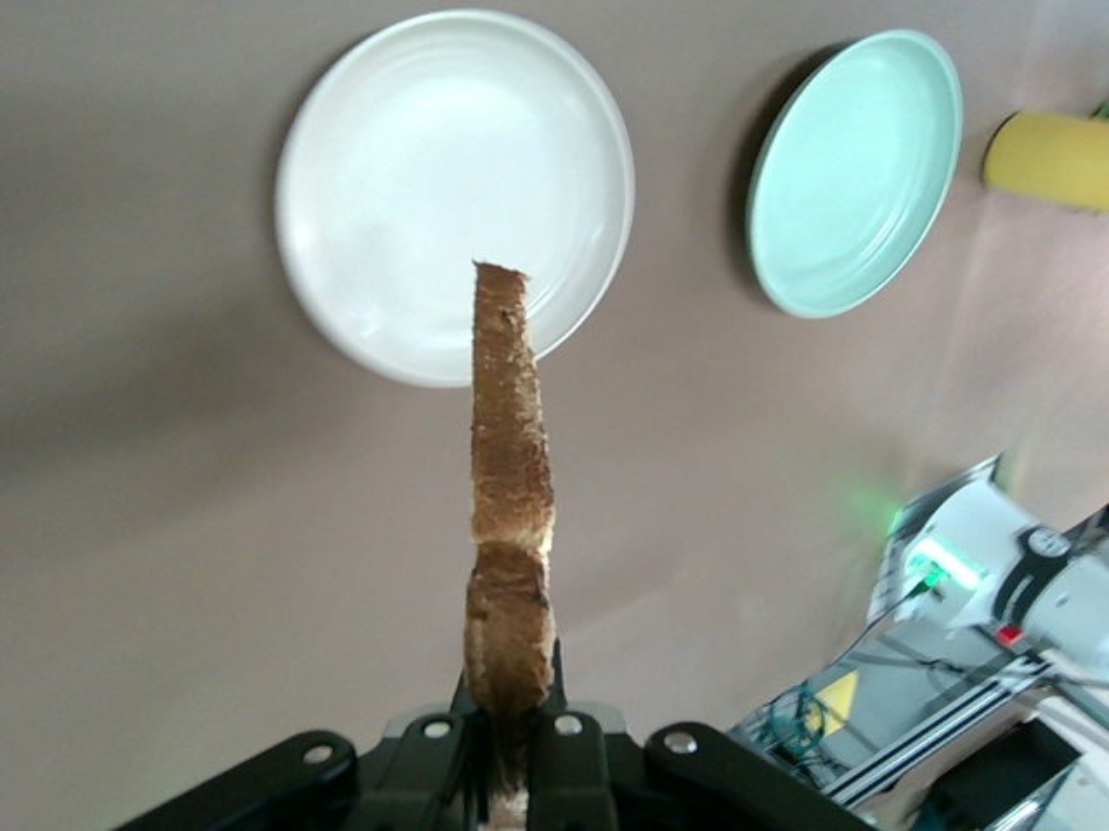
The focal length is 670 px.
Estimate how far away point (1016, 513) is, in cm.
81.0
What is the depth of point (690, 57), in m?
0.41
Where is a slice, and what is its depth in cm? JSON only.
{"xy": [512, 502], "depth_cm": 14.0}
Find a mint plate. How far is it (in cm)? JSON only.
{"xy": [858, 173], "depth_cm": 50.8}
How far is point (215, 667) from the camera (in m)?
0.46
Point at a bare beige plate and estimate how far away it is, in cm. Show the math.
Position in the image: (401, 193)
Endpoints: (283, 262), (626, 130)
Apparent span = √((626 - 283)² + (262 - 130)²) = 368 px
Actual span ≈ 20.0 cm
Depth = focal length · actual span / apparent span = 670 · 20.0 / 368 = 36.4 cm
